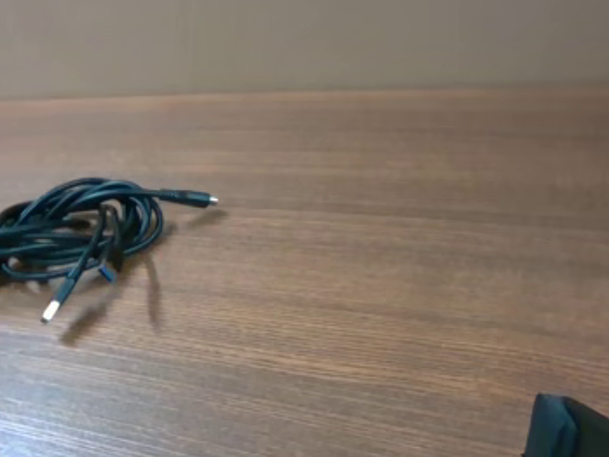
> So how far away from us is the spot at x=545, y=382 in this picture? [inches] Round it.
11 in.
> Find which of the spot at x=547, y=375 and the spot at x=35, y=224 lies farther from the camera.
The spot at x=35, y=224.
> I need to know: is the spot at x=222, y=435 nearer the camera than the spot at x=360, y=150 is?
Yes.
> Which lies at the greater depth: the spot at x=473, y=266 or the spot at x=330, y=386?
The spot at x=473, y=266.
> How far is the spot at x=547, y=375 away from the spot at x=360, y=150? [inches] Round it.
10 in.
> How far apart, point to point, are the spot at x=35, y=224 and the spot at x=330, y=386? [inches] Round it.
10 in.
